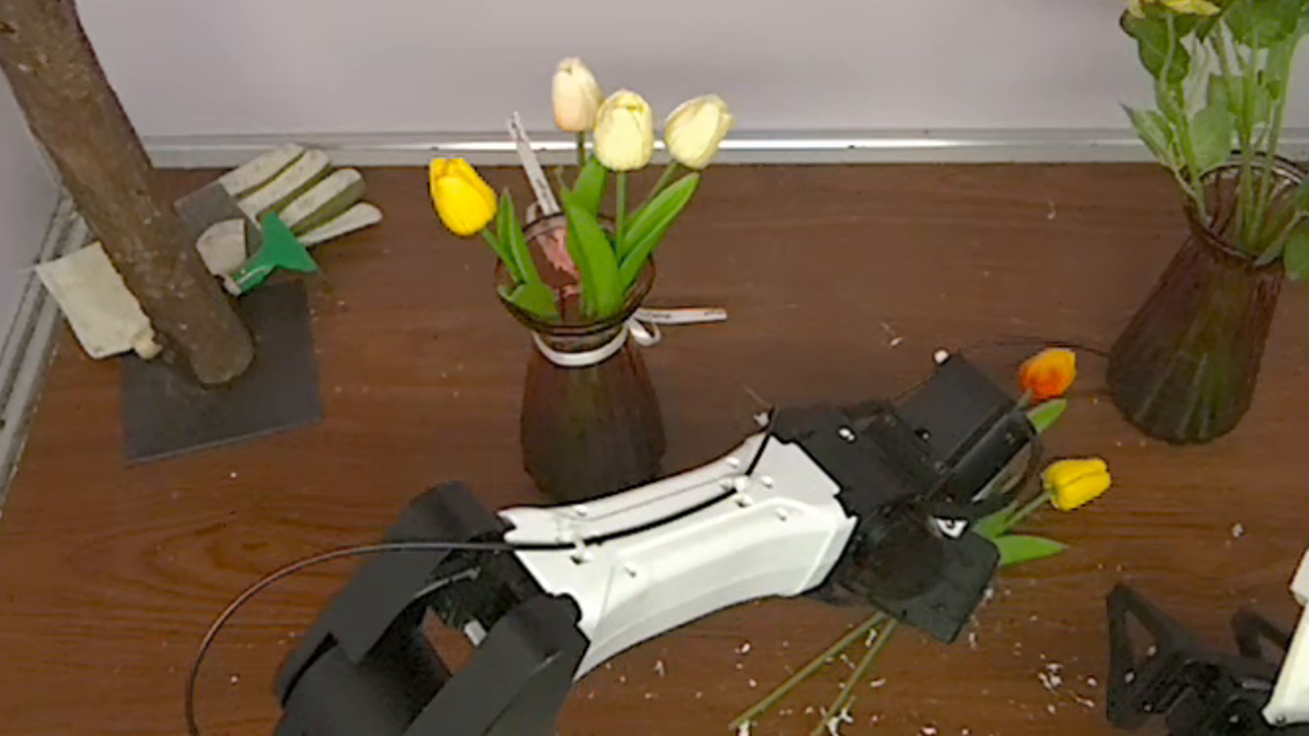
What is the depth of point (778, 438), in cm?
67.6
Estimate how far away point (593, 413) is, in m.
0.933
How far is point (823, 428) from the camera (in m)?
0.701
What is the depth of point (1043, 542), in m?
0.992
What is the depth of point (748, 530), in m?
0.619
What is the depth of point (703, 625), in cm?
62.8
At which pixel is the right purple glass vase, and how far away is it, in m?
(1186, 358), 0.978 m
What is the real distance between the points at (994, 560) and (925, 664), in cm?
13.8
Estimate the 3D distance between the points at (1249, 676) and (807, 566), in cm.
24.8
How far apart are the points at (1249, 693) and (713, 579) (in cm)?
31.0
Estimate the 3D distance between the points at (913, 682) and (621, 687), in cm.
19.1
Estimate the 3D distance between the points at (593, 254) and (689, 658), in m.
0.283
